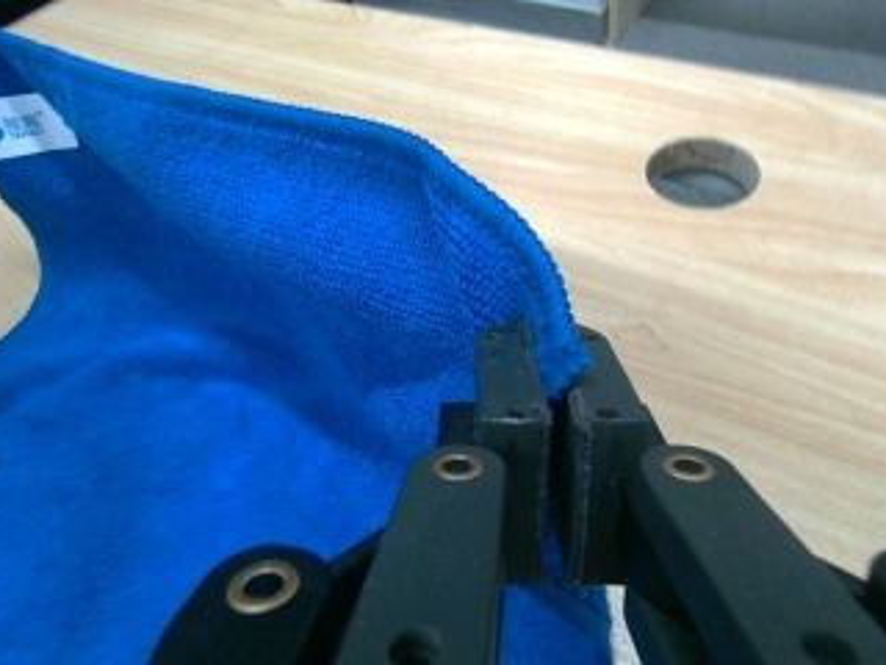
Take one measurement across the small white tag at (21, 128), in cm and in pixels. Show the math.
Actual size ~ 2.1 cm
Edges: (16, 94), (26, 154)
Size in the image = sqrt((26 - 16)**2 + (154 - 94)**2) = 61 px
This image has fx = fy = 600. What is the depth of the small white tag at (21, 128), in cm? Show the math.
Distance = focal length * actual size / size in the image = 600 * 2.1 / 61 = 20.7 cm
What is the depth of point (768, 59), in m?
1.300
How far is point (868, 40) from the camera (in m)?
1.291
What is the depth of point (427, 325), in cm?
15.0
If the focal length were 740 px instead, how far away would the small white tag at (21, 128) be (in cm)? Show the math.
Distance = focal length * actual size / size in the image = 740 * 2.1 / 61 = 25.5 cm
